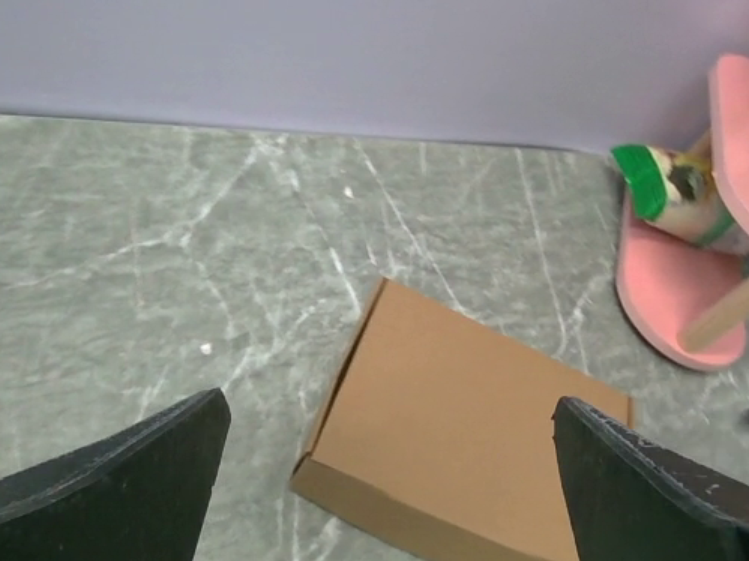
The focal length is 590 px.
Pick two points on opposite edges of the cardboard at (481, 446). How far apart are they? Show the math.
Physical span ≈ 19.9 cm
Edges: (430, 560), (527, 347)
Span in pixels = √((527 - 430)² + (560 - 347)²) = 234 px
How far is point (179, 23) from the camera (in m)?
0.538
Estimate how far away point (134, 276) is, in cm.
50.6
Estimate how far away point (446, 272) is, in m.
0.640
